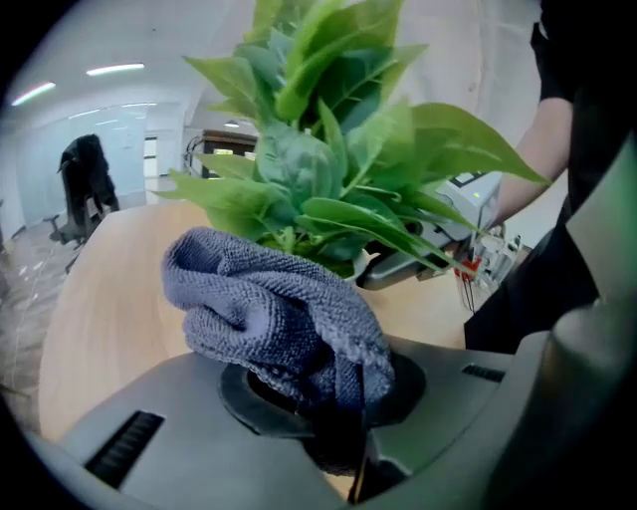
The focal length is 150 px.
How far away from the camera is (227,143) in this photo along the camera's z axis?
50.6cm

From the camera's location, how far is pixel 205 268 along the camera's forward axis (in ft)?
0.228

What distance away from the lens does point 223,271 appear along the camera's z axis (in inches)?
2.69

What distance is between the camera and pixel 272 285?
70 millimetres

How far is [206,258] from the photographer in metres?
0.069

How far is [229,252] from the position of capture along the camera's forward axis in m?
0.070

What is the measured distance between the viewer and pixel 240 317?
63 millimetres

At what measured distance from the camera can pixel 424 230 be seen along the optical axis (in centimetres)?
12.1
